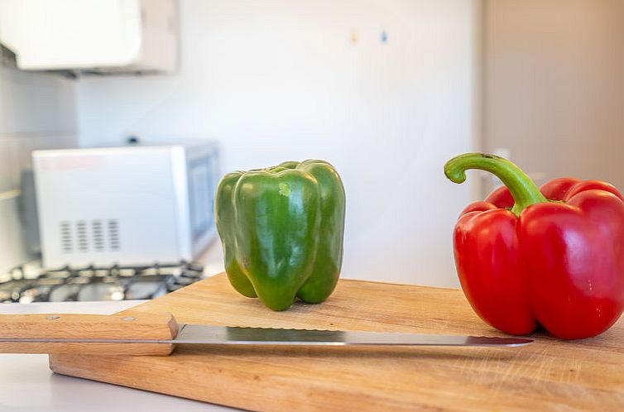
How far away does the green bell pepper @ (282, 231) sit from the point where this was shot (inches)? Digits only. 26.1
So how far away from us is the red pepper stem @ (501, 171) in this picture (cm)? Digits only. 61.5
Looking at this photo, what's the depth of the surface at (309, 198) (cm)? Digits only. 66.8
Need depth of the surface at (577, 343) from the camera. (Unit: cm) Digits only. 60.6
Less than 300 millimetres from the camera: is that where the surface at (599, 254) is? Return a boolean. False
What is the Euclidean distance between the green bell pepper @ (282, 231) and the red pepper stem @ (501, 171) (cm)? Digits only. 14.1
